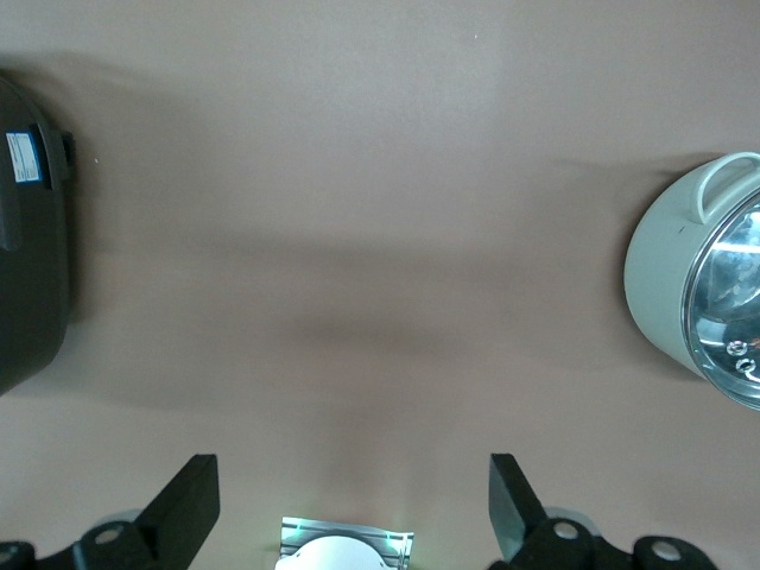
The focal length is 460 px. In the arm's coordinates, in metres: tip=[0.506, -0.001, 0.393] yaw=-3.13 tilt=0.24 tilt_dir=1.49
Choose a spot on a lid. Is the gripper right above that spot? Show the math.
Lid: pixel (719, 349)
Where the gripper would land: (381, 232)
Gap right in the picture: about 0.337 m
Gap up in the picture: about -0.096 m
Picture right, in the arm's axes = (cos(yaw), sin(yaw)) = (cos(-3.13), sin(-3.13)) = (-1.000, -0.012)
Picture up, in the arm's axes = (-sin(yaw), cos(yaw)) = (0.012, -1.000)
Move = gap right * picture right + gap up * picture up = 0.337 * (-1.000, -0.012) + (-0.096) * (0.012, -1.000) = (-0.338, 0.092) m
Goal = tip + move = (0.506, -0.001) + (-0.338, 0.092) = (0.168, 0.091) m
Length of the move = sqrt((-0.338)^2 + 0.092^2) = 0.350 m
Lined up (within 0.02 m)? 0.350 >= 0.02, so no
